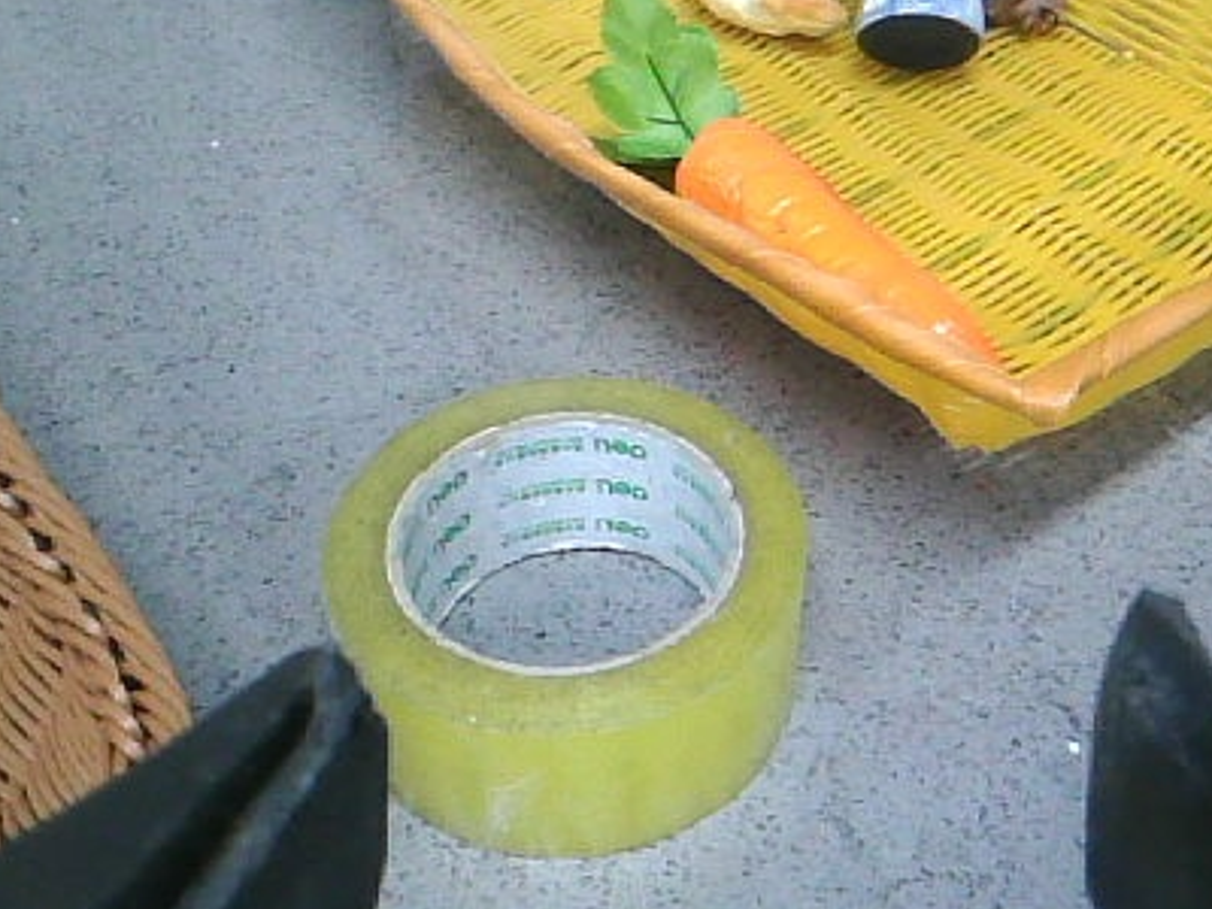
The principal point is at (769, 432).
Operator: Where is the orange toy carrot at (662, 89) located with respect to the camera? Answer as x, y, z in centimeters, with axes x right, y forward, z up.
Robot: (-3.5, 48.9, 11.3)
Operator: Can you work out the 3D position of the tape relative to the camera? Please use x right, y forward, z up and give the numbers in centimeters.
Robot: (-3.4, 31.1, -6.8)
